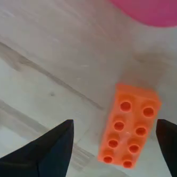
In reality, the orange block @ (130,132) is 3.1 centimetres wide.
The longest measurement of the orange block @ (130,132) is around 6.4 centimetres.
